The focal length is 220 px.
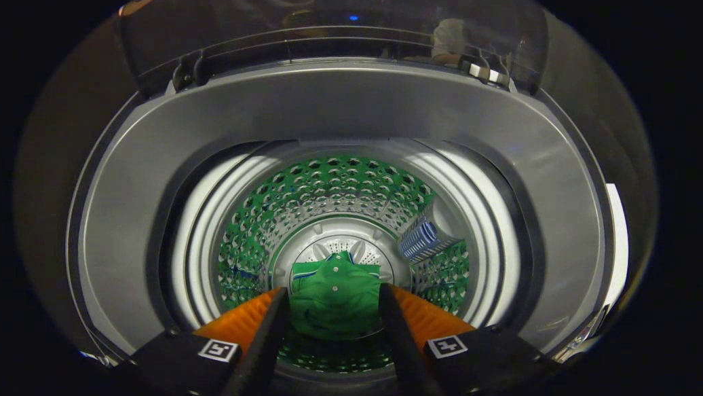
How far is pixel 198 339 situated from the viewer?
56 millimetres

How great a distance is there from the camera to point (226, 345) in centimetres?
5.8

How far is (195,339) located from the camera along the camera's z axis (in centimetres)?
5.5

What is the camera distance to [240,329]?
8.1 cm

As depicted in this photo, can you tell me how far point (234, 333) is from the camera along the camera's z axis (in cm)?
7.6
